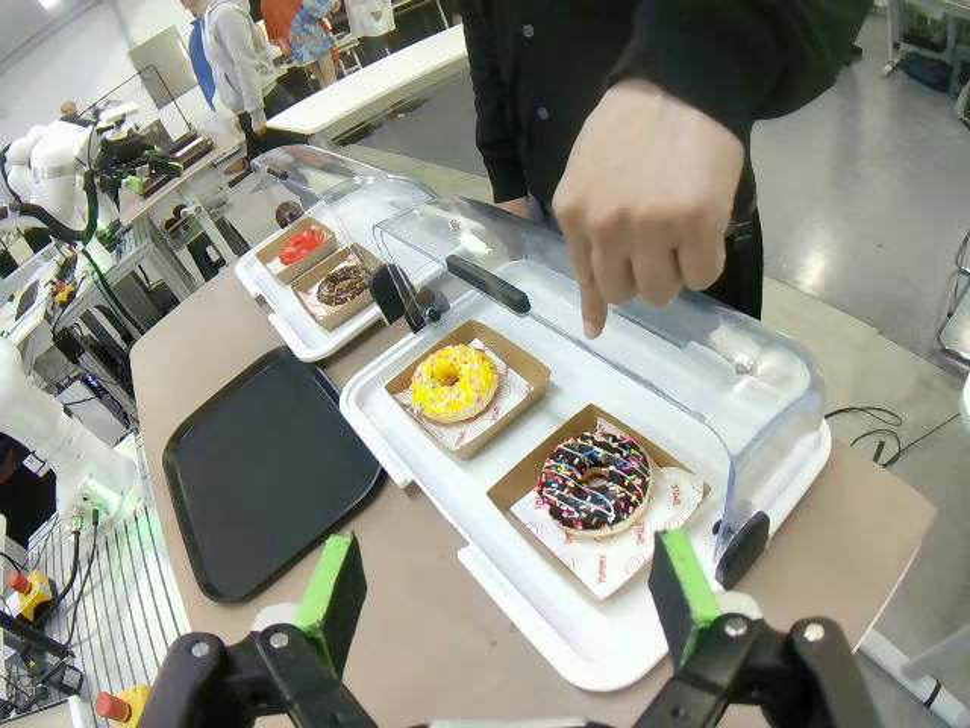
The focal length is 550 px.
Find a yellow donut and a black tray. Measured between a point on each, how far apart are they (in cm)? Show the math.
Yellow donut: pixel (456, 382), depth ~ 56.9 cm
Black tray: pixel (267, 466), depth ~ 65.8 cm
Difference across the image ~ 26.5 cm
Depth difference = 65.8 - 56.9 = 8.9 cm
Distance = sqrt(difference across the image**2 + depth difference**2) = sqrt(26.5**2 + 8.9**2) = 28.0 cm
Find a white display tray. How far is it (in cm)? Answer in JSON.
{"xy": [608, 643], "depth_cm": 36.2}
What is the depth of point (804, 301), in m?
1.34
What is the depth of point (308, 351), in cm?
74.0
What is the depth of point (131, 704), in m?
0.52
